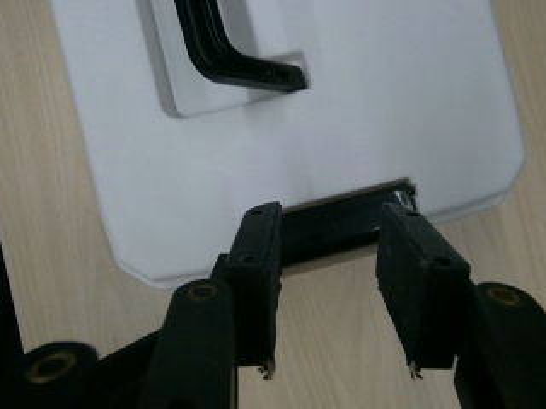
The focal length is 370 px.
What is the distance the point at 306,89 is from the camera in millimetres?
151

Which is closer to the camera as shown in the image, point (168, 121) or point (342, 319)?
point (168, 121)

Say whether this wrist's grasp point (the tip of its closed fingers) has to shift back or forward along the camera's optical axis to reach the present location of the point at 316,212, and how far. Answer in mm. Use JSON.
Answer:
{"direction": "forward", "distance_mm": 33}

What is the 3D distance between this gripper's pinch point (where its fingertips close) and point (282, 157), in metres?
0.046

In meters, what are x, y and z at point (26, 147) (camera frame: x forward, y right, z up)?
(0.293, -0.188, 0.044)

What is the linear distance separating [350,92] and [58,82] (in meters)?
0.249

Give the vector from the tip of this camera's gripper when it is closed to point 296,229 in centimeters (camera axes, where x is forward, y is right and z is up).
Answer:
(3.3, -0.6, -0.3)

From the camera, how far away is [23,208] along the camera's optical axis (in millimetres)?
291

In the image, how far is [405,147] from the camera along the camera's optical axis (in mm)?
147

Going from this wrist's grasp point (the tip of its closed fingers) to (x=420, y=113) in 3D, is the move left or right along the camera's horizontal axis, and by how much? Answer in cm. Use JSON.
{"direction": "right", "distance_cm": 4.5}

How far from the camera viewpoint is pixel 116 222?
0.146m

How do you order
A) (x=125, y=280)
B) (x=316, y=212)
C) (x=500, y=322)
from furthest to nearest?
1. (x=125, y=280)
2. (x=316, y=212)
3. (x=500, y=322)

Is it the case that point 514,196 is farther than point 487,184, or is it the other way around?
point 514,196

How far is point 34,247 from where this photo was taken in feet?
0.954

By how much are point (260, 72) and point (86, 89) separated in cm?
7.2

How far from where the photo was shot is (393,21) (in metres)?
0.150

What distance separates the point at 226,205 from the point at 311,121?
0.048 meters

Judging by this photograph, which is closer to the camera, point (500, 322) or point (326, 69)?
point (500, 322)

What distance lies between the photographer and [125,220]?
0.146 m

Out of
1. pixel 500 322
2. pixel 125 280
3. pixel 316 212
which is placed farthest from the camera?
pixel 125 280

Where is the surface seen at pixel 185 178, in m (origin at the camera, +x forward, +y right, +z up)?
(0.147, -0.034, 0.010)

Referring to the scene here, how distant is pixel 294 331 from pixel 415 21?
229 mm

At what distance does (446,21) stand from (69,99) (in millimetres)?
271

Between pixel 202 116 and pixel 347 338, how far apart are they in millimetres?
218

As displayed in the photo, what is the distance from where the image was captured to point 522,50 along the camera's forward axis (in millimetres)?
297

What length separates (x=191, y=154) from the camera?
14.8 centimetres

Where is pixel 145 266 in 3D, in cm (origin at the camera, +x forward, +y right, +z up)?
(14.5, -4.8, -2.4)
